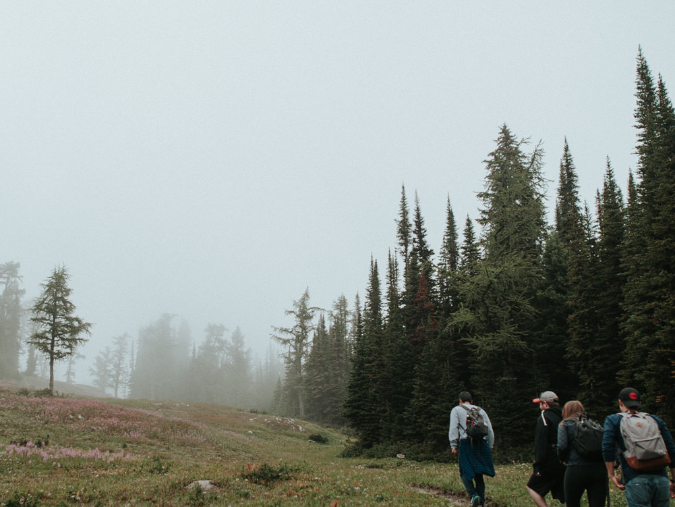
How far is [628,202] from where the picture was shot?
47.9m

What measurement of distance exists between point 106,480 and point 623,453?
1477 centimetres

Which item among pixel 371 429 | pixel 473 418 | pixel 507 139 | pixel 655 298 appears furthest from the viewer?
pixel 371 429

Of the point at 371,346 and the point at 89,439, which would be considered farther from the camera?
the point at 371,346

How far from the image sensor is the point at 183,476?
52.8 feet

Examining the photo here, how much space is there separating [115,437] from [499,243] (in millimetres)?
30238

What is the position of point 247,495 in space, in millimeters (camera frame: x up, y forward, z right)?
(-7287, 14468, -2890)

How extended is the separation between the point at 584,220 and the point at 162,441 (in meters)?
42.6

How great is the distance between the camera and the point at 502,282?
126ft

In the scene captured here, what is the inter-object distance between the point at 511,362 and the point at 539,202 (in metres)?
11.9

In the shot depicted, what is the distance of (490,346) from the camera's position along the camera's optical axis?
123 ft

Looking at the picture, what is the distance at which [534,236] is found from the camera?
39449 mm

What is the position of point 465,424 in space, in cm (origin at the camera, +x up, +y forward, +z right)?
(-455, 1381, 312)

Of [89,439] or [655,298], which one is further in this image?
[655,298]

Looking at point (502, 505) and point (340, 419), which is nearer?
point (502, 505)

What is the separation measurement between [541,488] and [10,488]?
14.2 metres

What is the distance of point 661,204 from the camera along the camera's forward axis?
110 ft

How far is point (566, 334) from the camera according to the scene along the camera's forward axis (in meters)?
42.0

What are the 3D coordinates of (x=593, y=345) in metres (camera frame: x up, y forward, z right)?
(-6.32, 37.01, 16.43)

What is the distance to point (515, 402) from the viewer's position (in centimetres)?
3622

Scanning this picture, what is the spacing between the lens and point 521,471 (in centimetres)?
2204

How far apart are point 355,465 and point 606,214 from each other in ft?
98.1

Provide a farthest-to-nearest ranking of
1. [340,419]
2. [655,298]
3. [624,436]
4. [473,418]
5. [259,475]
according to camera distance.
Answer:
[340,419] > [655,298] > [259,475] > [473,418] > [624,436]
